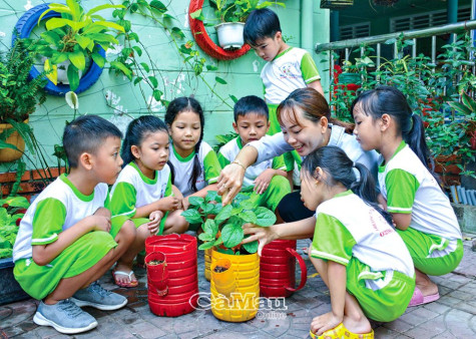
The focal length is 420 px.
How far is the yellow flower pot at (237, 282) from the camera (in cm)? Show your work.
Edges: (233, 254), (233, 322)
Physical size ≈ 34.2 cm
Apparent size = 322 − 254 = 68 px
Distance = focal length × physical size ÷ apparent size = 420 × 34.2 ÷ 68 = 211.2 cm
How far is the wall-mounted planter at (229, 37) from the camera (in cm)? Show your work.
Edges: (216, 36), (243, 36)
Physical size ≈ 27.8 cm
Apparent size = 243 − 216 = 27 px
Distance = focal length × physical size ÷ apparent size = 420 × 27.8 ÷ 27 = 432.4 cm
